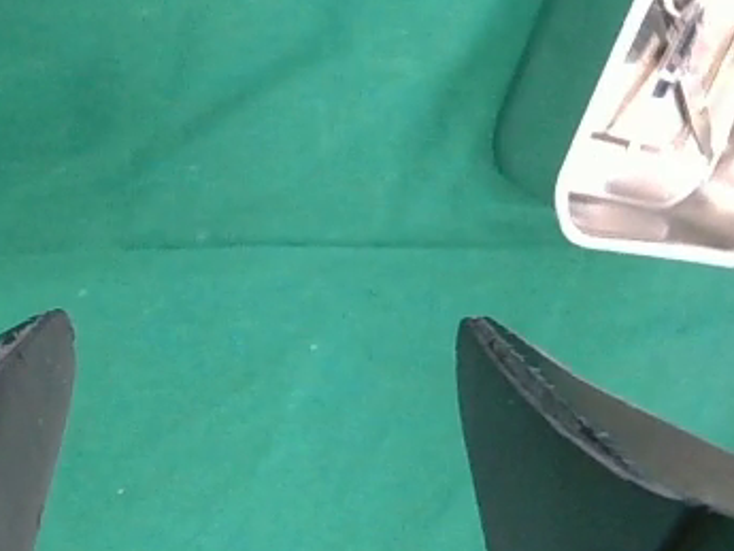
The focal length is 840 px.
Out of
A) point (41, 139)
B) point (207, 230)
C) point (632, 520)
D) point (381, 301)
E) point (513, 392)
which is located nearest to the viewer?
point (632, 520)

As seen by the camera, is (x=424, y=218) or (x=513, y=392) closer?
(x=513, y=392)

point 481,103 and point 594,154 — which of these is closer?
point 481,103

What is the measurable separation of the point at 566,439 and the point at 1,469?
75mm

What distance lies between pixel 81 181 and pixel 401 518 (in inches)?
10.02

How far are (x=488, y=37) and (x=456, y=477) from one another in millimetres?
230

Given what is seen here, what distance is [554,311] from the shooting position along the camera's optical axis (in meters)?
0.408

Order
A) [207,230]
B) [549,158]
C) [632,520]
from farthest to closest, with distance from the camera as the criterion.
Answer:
1. [549,158]
2. [207,230]
3. [632,520]

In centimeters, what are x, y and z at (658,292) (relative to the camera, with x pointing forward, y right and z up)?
(45.1, 15.1, -0.8)

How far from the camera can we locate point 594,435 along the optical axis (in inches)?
3.69

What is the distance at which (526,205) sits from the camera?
0.361 m

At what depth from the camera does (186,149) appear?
0.856ft

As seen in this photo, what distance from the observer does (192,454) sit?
0.328 meters

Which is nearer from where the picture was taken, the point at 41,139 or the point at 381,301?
the point at 41,139

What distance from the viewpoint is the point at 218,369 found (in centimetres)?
31.3

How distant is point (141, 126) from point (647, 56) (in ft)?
0.719

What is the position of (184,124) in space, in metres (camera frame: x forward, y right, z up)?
(0.256, -0.057, 0.047)

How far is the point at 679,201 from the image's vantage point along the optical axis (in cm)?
41.6

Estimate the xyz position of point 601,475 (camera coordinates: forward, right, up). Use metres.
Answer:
(0.084, 0.022, -0.019)

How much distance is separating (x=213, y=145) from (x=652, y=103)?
0.205 metres

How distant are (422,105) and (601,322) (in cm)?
18.4

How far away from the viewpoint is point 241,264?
295 mm

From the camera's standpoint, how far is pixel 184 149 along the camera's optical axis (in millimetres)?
260
